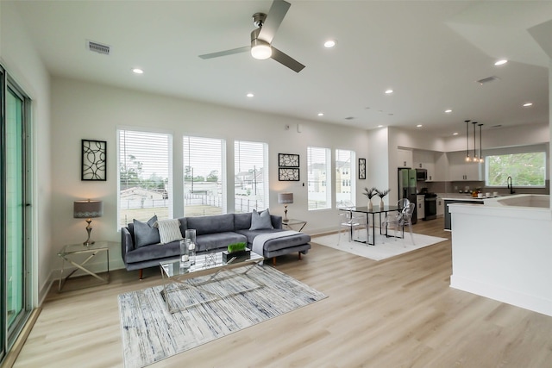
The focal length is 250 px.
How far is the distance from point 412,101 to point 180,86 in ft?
14.5

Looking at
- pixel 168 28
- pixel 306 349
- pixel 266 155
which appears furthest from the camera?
pixel 266 155

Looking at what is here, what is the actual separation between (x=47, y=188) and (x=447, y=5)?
17.0 ft

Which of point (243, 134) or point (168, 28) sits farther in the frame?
point (243, 134)

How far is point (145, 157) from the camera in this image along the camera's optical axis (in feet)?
14.6

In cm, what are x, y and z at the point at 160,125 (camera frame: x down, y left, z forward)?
(-107, 211, 455)

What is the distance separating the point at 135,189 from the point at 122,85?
1.73 metres

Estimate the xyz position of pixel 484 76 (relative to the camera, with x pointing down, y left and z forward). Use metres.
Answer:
(-1.64, -3.18, 3.79)

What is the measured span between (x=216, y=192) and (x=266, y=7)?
363cm

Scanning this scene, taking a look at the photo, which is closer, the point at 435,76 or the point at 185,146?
the point at 435,76

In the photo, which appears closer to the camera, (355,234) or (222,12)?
(222,12)

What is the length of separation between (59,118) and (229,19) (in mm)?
3167

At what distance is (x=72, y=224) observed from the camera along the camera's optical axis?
382cm

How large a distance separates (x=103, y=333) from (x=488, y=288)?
431cm

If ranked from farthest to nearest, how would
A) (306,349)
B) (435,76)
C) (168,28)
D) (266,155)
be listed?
1. (266,155)
2. (435,76)
3. (168,28)
4. (306,349)

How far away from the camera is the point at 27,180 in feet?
9.18

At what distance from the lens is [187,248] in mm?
3105

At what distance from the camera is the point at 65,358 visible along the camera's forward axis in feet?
6.66

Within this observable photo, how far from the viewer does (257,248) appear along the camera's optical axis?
4211 mm

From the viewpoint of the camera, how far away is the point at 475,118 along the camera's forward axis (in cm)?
641

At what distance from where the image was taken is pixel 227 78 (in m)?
3.83

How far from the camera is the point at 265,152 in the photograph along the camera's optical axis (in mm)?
5855

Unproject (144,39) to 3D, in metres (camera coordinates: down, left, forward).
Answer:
(-1.61, 1.46, 2.75)
